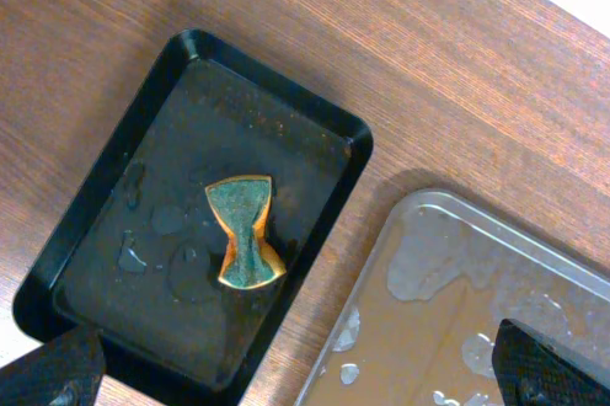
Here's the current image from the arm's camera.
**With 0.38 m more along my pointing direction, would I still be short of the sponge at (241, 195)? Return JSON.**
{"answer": false}

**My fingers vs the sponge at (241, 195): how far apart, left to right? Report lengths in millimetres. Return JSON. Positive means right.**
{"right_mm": -49}

